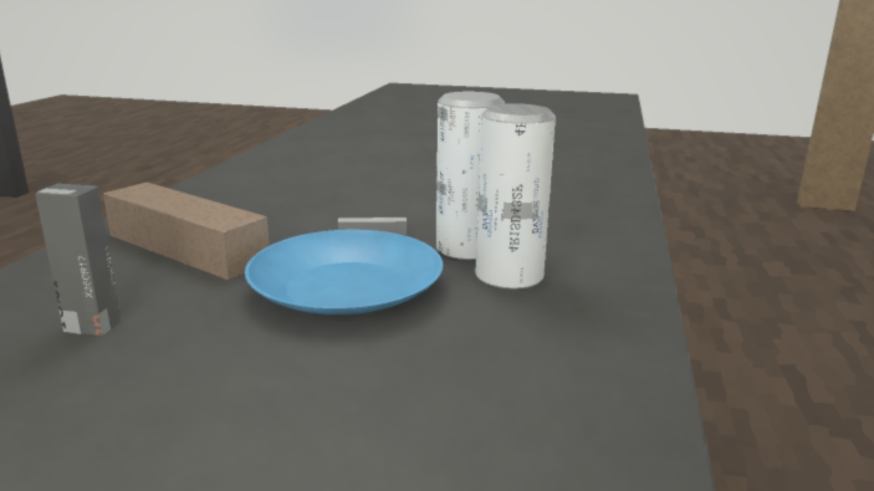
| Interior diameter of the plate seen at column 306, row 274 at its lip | 0.142 m |
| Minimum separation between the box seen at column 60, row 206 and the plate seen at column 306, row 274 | 0.085 m |
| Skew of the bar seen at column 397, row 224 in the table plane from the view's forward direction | 86° |
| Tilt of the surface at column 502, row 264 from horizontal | 90° |
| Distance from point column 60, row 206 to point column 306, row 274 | 0.184 m |
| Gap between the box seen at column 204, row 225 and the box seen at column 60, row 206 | 0.087 m |
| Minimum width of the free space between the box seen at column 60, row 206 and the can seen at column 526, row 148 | 0.258 m |
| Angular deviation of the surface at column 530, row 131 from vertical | 0° |
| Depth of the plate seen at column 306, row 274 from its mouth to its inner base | 0.018 m |
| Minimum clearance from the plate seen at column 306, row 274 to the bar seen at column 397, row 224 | 0.040 m |
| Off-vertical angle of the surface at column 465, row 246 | 0° |
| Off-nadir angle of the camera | 68° |
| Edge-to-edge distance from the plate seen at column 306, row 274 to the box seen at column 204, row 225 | 0.009 m |
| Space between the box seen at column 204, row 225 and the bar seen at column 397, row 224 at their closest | 0.081 m |
